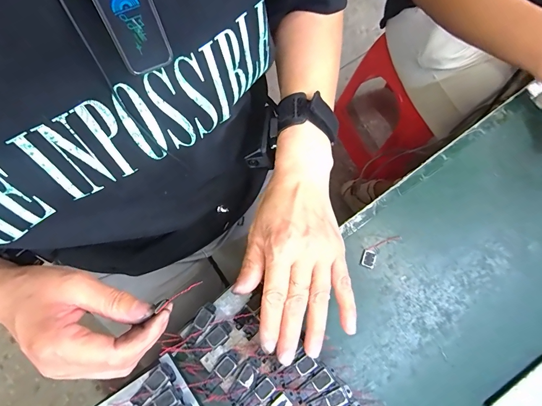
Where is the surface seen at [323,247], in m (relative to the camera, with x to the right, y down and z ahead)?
(0.044, 0.037, 0.268)

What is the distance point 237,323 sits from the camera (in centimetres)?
27.8

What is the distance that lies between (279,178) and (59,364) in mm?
211

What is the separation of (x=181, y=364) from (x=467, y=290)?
11.14 inches

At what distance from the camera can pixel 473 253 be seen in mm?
331

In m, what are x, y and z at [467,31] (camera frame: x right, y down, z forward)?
(0.255, -0.222, 0.429)

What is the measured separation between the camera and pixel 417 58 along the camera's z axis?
0.64 meters

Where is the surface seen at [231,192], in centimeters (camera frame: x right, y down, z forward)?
(-4.7, -1.2, 38.7)

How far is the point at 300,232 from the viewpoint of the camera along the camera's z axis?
0.26 metres

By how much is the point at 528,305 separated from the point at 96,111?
409mm

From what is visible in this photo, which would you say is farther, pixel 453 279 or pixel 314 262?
pixel 453 279

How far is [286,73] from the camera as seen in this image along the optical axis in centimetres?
33.5

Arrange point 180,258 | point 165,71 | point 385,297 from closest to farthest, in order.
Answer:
point 165,71, point 385,297, point 180,258

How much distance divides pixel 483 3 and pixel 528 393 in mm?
427

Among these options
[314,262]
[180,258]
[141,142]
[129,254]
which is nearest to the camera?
[141,142]

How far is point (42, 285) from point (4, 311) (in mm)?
33

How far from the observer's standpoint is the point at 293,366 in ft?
0.89

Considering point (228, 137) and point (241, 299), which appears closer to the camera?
point (241, 299)

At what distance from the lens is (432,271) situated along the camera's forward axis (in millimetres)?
321

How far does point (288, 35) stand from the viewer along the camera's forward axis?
1.043 ft

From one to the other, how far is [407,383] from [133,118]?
0.32m

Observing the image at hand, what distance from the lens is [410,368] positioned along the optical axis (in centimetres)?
29.6

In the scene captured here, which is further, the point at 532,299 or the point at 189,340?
the point at 532,299
